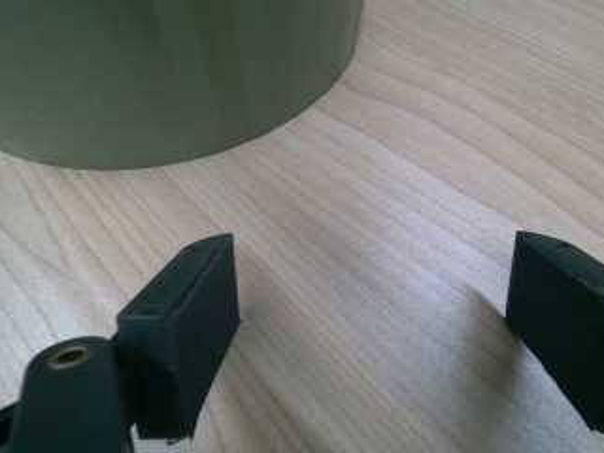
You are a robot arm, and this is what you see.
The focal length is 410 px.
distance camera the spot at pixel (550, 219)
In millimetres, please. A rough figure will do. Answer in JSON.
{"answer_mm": 117}

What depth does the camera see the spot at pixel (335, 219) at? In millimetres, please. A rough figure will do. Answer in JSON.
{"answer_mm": 120}

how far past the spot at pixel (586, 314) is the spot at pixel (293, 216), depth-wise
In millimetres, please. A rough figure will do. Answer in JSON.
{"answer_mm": 59}

